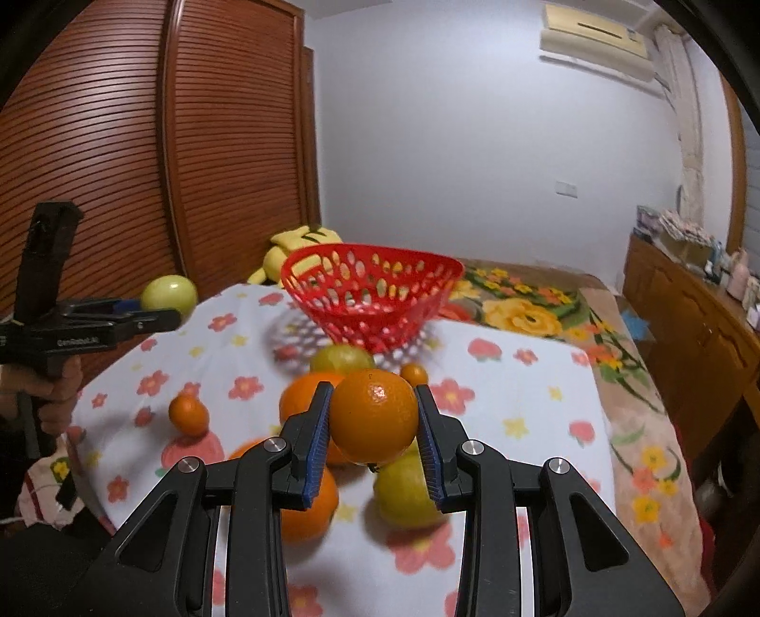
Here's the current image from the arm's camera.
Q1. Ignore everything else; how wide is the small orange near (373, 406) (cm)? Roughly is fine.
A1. 3 cm wide.

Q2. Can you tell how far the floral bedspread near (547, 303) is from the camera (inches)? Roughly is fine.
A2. Approximately 41 in.

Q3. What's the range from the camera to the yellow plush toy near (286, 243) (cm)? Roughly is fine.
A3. 109 cm, roughly.

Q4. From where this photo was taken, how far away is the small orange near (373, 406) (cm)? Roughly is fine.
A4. Maybe 10 cm.

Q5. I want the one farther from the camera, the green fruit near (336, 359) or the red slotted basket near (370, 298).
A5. The farther one is the red slotted basket.

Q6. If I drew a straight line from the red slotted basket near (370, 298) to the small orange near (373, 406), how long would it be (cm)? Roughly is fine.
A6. Looks like 40 cm.

